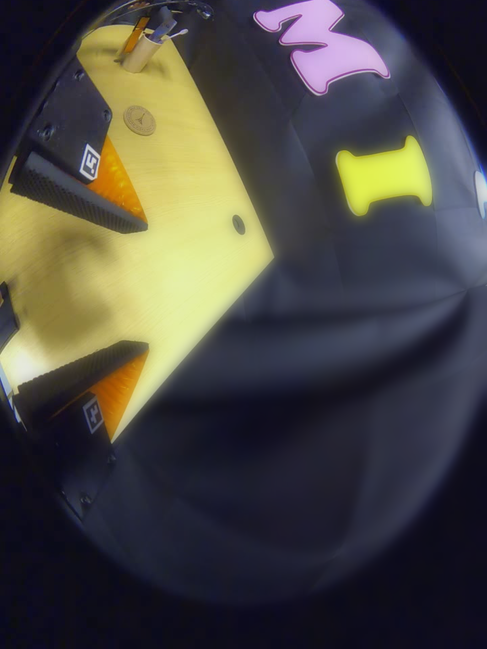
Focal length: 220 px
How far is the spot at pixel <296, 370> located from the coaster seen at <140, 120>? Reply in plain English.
A string stretched from the spot at pixel <296, 370> to the coaster seen at <140, 120> would measure 687 mm.

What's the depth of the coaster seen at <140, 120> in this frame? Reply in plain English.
The depth at the coaster seen at <140, 120> is 216 mm.

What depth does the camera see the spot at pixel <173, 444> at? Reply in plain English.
The z-distance from the camera to the spot at pixel <173, 444> is 498 mm.

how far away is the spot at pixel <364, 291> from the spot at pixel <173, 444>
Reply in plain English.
Taking depth into account, the spot at pixel <173, 444> and the spot at pixel <364, 291> are 720 mm apart.

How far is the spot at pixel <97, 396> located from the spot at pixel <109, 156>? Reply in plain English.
The distance of the spot at pixel <97, 396> from the spot at pixel <109, 156> is about 121 mm.

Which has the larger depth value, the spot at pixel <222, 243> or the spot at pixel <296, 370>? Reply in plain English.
Between the spot at pixel <222, 243> and the spot at pixel <296, 370>, the object deeper in the scene is the spot at pixel <296, 370>.

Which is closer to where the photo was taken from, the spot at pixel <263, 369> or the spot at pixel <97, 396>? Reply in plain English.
The spot at pixel <263, 369> and the spot at pixel <97, 396> differ in depth, and the closer of them is the spot at pixel <97, 396>.

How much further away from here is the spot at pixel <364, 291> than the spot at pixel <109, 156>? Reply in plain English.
Relative to the spot at pixel <109, 156>, the spot at pixel <364, 291> is further back by 455 mm.

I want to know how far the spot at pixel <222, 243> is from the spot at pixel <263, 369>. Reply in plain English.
The estimated distance from the spot at pixel <263, 369> to the spot at pixel <222, 243> is 352 mm.

